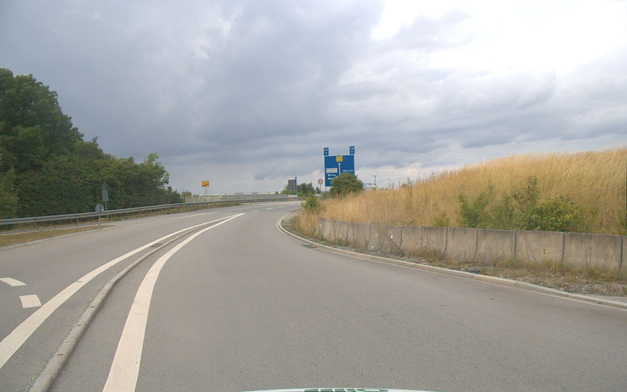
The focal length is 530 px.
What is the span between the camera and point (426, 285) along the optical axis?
9025mm

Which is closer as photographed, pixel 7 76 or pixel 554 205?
pixel 554 205

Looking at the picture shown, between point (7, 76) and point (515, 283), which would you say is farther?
point (7, 76)

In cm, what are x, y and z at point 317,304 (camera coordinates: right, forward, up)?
(-1, 769, -155)

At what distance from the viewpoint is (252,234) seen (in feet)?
81.7

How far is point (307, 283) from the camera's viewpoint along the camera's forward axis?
9636 millimetres

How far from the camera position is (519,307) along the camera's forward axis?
7.17 m

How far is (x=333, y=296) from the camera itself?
325 inches

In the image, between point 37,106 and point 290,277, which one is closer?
point 290,277

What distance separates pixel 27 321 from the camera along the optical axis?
687 cm

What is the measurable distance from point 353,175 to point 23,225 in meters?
35.4

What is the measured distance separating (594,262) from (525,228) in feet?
5.19

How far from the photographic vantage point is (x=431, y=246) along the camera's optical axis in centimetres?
1296

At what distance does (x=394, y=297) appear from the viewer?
801 cm

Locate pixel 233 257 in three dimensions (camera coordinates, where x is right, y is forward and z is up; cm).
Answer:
(-243, 1500, -175)

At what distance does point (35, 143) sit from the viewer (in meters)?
46.5

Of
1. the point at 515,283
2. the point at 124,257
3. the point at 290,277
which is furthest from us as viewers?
the point at 124,257

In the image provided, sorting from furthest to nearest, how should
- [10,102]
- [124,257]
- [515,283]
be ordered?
1. [10,102]
2. [124,257]
3. [515,283]

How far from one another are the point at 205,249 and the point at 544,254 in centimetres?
1126

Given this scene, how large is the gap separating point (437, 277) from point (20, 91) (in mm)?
50356

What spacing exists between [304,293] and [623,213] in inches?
264

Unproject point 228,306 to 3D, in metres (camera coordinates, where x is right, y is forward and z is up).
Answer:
(-1.28, 7.52, -1.54)

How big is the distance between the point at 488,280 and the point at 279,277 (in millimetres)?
3960
